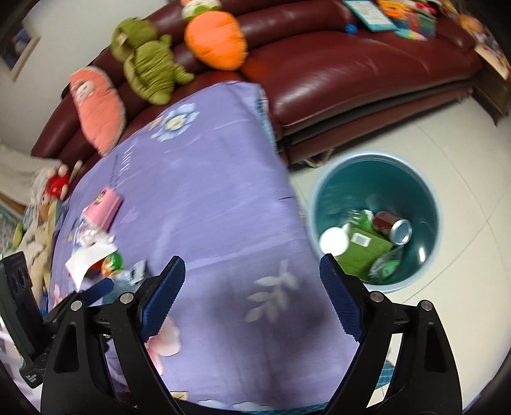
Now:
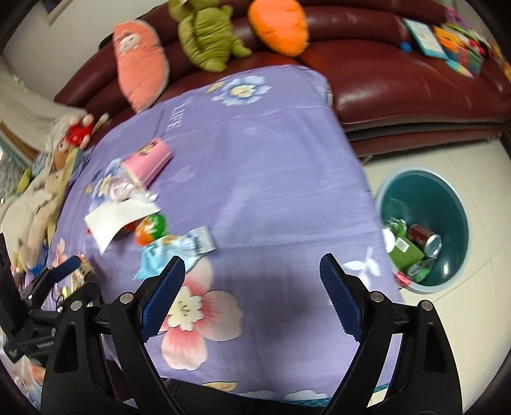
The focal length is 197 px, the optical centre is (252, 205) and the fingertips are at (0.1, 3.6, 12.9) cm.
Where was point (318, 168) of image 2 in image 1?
[229, 187]
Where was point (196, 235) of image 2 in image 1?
[136, 267]
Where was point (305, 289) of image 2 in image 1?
[222, 308]
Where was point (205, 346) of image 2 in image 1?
[159, 361]
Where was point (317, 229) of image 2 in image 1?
[229, 249]
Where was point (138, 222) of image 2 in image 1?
[101, 261]
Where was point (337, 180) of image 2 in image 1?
[247, 196]
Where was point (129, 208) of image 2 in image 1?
[94, 251]
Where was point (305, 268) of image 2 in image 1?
[219, 288]
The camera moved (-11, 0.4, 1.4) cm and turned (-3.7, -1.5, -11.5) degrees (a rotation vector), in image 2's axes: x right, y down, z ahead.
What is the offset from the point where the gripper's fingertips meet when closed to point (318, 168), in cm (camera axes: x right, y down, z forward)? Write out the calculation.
Match in image 1: (229, 187)
Lens distortion: small
With the camera's turn undone = (229, 187) rotated by (3.7, 1.5, 11.5) degrees = (239, 170)
Parallax in x = 239 - 318 = -79 px
Pixels from centre = 239 - 252 = -13 px
Depth = (focal length * move right - pixels from centre * move ahead) / parallax = (197 * (-11) - (-13) * 1.4) / (-79) = (-2167 - (-18.2)) / (-79) = -2148.8 / (-79) = 27.2 cm
Right of the camera ≈ 9.6 cm
Down from the camera ≈ -5.5 cm
From the fingertips = (right, down, depth) - fingertips = (9.6, -5.5, 27.2) - (0.1, 3.6, 12.9) = (9.5, -9.1, 14.3) cm
Is that point where the fingertips would close? no
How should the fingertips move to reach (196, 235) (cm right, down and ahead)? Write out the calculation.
Match in image 1: (136, 267)
Lens distortion: too large to triangulate
Depth by eye ≈ 24.1 cm
Right of the camera ≈ -7.1 cm
Down from the camera ≈ 3.7 cm
From the fingertips = (right, down, depth) - fingertips = (-7.1, 3.7, 24.1) - (0.1, 3.6, 12.9) = (-7.2, 0.1, 11.2) cm
Is that point where the fingertips would close? no
